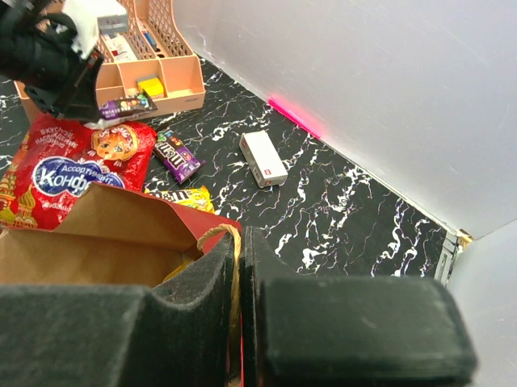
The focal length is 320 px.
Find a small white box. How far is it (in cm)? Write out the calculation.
Location: (266, 165)
Edge pixels: (250, 133), (275, 184)
Span in the image = sqrt((275 - 250)^2 + (184 - 133)^2) = 57 px
Physical span ≈ 12.0 cm
Distance = focal length * physical span / span in the image = 320 * 12.0 / 57 = 67.4 cm
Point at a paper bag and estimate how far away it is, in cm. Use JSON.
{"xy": [121, 235], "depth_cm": 27.2}
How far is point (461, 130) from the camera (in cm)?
61.2
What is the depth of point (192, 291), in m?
0.077
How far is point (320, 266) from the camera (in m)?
0.571
